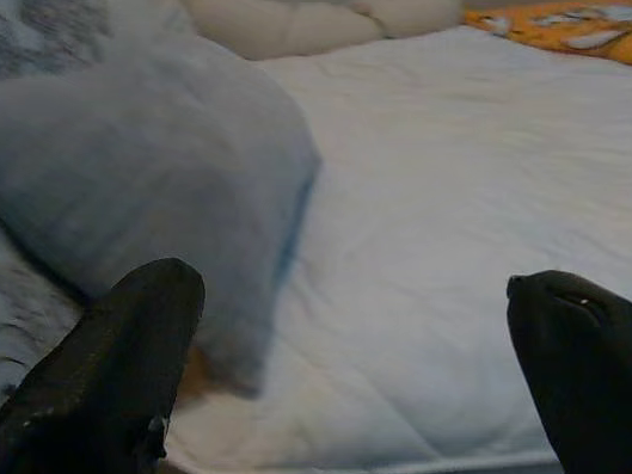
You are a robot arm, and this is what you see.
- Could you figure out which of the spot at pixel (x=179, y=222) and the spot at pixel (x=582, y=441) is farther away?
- The spot at pixel (x=179, y=222) is further.
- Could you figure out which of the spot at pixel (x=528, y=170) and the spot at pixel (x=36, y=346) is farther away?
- The spot at pixel (x=528, y=170) is further.
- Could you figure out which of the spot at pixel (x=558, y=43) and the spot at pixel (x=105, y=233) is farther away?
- The spot at pixel (x=558, y=43) is further.
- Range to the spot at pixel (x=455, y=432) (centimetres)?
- 39.5 cm from the camera.
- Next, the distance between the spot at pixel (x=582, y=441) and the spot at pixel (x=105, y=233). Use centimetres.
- Best guess: 31.1 cm.
